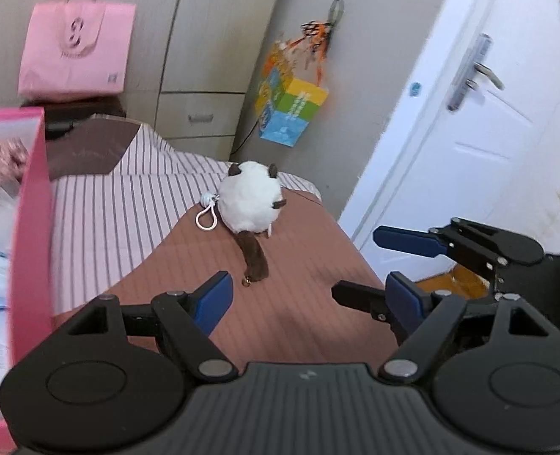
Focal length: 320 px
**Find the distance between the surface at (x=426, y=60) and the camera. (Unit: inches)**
21.3in.

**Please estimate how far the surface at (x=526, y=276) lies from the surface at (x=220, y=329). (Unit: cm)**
24.8cm.

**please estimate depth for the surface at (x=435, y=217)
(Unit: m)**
1.015m.

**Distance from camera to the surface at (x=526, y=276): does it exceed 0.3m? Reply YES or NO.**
NO.

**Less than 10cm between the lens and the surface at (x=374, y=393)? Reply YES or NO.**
YES.

